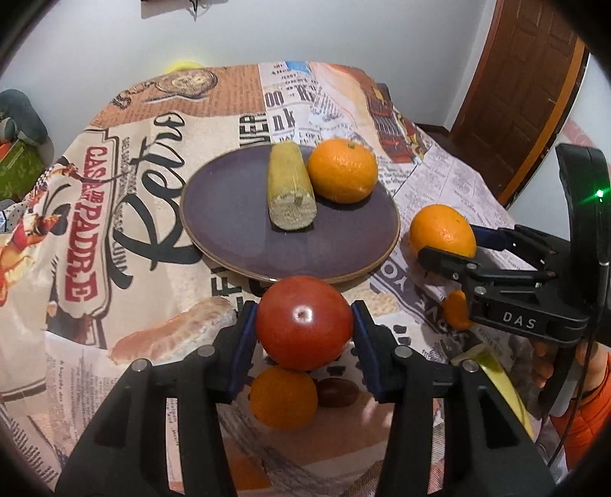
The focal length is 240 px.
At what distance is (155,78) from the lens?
0.320 m

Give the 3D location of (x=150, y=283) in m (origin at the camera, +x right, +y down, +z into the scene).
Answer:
(-0.120, 0.029, 0.150)

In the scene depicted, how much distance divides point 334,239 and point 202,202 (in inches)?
4.56

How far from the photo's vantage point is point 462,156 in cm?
158.2

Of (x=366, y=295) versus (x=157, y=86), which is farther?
(x=157, y=86)

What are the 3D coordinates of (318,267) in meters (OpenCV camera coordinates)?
(0.008, 0.015, 0.166)

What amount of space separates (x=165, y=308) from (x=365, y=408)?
15.1 cm

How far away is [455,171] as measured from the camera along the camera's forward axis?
0.969 ft

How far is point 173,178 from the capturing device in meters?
0.225

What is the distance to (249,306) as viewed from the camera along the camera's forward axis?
0.357 ft

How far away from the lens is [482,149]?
1.427 meters

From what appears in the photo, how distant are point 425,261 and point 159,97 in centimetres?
45.8

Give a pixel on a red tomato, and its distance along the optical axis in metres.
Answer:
[304, 323], 0.095 metres

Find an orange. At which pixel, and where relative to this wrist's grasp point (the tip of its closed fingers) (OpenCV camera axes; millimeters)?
(342, 170), offset (31, -99, 61)

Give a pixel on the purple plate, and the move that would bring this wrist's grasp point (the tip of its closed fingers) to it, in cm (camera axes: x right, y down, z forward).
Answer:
(228, 229), offset (-6.1, -4.8, 4.8)

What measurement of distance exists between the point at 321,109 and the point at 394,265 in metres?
0.282

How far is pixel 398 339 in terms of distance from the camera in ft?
0.486

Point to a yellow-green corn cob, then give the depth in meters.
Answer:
(291, 187), 0.173 meters

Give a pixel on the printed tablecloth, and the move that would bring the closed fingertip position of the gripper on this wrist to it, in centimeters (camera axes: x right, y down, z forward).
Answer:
(114, 268), offset (-16.3, -1.6, 1.9)

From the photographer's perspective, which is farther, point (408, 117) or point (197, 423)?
point (408, 117)

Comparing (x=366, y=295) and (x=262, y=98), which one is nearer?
(x=366, y=295)

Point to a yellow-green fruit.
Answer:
[496,375]

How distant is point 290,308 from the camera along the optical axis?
98mm
